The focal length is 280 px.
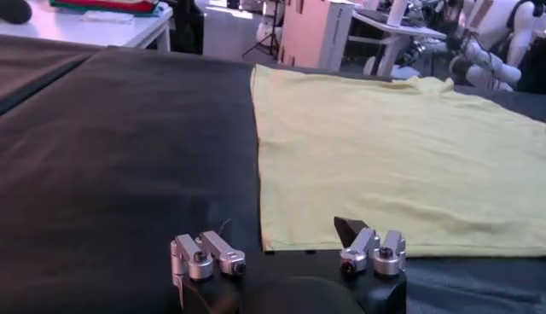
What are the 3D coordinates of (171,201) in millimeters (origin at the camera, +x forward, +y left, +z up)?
(269, 99, -42)

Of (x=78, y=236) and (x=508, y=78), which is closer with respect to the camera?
(x=78, y=236)

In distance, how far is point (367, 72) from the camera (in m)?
2.986

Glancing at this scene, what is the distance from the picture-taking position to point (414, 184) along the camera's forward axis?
0.342 metres

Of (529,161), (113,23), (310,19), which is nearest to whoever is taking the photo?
(529,161)

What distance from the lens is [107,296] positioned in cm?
18.9

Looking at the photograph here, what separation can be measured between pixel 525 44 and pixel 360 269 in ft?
7.214

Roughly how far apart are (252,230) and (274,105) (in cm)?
27.1

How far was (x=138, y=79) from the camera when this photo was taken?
1.587 ft

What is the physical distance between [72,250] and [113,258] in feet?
0.110

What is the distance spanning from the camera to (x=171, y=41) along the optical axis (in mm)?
1727

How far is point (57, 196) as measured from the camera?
25.4cm

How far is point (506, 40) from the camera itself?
1736 millimetres

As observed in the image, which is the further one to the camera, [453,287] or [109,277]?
[453,287]

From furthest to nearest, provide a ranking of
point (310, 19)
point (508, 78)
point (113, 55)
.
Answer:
point (508, 78), point (310, 19), point (113, 55)

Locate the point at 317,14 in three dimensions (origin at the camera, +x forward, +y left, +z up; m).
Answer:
(1.262, -0.201, 0.650)

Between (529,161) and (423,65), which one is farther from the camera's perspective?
(423,65)

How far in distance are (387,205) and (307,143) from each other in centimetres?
13.5

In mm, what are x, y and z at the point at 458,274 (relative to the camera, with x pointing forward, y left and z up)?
(246, -164, -103)

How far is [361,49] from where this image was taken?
370.4 centimetres

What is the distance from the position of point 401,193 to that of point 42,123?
44.2 cm

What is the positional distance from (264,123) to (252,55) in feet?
10.567

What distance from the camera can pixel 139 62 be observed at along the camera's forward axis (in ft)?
1.798
